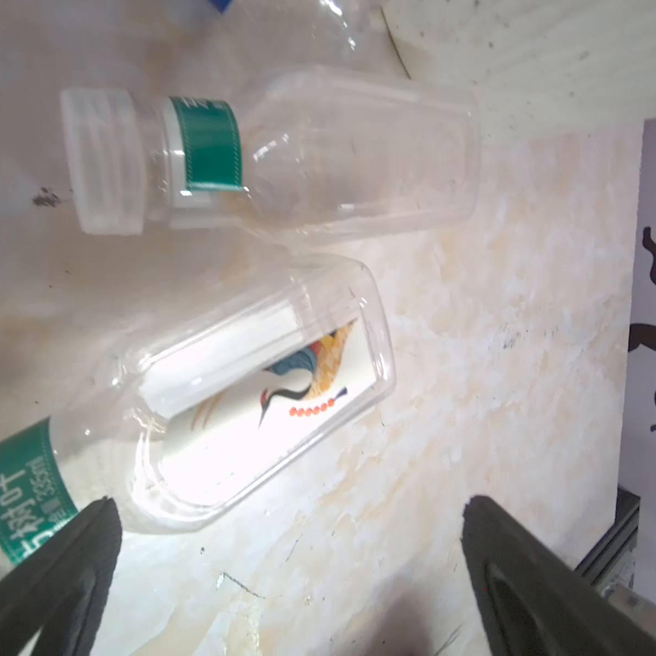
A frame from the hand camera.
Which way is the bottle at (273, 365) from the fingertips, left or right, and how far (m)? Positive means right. -0.003
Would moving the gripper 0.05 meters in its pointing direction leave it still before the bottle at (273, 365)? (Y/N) N
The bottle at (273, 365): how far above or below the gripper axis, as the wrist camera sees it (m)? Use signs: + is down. -0.021
